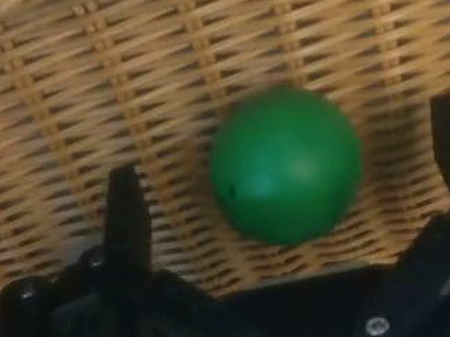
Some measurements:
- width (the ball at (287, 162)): 4.3cm.
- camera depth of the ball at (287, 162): 23.6cm.
